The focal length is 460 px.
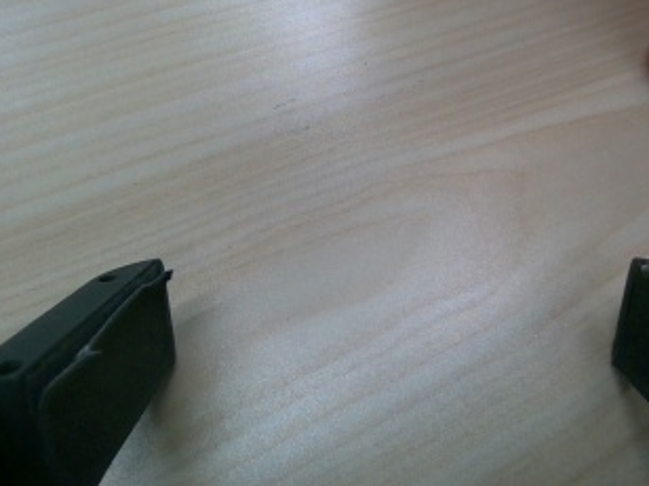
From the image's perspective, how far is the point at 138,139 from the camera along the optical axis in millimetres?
126

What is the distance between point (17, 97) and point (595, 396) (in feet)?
0.548

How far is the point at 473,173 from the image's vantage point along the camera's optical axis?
0.386ft

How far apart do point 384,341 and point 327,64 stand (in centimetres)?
8.5

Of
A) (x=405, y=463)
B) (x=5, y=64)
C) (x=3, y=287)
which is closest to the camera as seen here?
(x=405, y=463)

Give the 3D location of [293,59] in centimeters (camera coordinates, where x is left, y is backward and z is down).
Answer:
(0.9, -13.8, -5.5)

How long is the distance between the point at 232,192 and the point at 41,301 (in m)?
0.050

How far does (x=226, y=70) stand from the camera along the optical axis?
0.450 feet

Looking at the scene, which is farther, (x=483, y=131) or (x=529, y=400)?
(x=483, y=131)

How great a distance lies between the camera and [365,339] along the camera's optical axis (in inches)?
3.91

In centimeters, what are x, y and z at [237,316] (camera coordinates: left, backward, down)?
(1.9, -10.3, 1.6)

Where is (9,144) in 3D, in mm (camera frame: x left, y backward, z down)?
(85, -127, -27)

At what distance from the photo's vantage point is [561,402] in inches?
3.60

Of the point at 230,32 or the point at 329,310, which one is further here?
the point at 230,32

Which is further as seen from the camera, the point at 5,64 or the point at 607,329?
the point at 5,64

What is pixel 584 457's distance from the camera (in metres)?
0.087

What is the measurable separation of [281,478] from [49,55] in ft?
0.452

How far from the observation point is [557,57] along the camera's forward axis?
136 mm

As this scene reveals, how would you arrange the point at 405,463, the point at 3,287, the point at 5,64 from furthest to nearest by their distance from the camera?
1. the point at 5,64
2. the point at 3,287
3. the point at 405,463

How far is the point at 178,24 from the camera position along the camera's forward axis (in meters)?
0.147

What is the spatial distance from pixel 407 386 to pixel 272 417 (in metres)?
0.028

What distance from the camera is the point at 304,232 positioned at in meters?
0.112

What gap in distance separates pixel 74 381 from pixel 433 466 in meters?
0.065
